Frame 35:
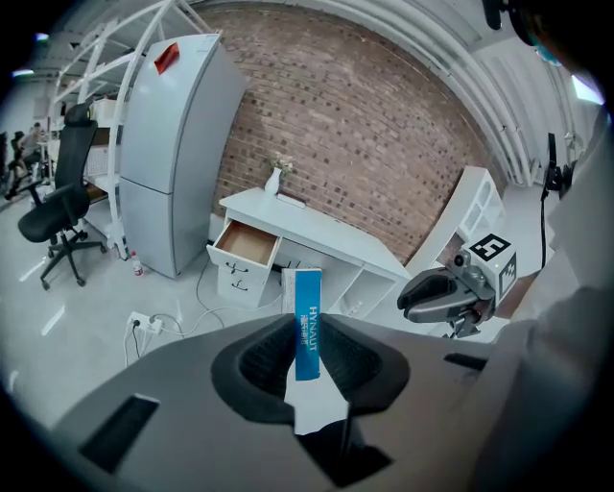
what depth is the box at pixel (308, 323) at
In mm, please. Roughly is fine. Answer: 103 mm
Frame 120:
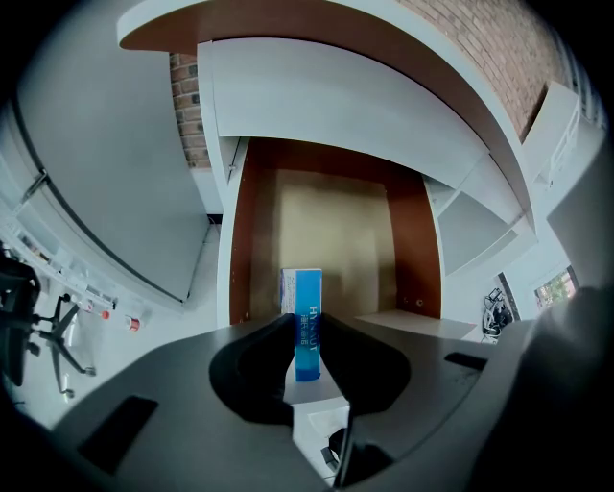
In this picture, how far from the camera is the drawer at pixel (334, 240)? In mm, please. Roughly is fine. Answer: 264 mm
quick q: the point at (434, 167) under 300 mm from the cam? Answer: yes
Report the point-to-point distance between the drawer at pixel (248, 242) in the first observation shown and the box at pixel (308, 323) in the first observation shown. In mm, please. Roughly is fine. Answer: 862 mm
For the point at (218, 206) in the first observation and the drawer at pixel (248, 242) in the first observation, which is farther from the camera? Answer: the point at (218, 206) in the first observation
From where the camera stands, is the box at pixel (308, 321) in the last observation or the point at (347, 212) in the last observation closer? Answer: the box at pixel (308, 321) in the last observation
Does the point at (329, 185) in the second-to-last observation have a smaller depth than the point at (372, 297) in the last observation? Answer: no
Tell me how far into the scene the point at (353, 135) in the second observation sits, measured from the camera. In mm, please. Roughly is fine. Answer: 110 mm
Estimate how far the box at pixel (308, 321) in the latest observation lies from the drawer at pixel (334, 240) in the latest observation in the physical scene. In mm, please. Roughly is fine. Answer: 181 mm
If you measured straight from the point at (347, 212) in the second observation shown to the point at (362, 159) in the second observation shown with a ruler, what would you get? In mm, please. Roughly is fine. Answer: 112 mm
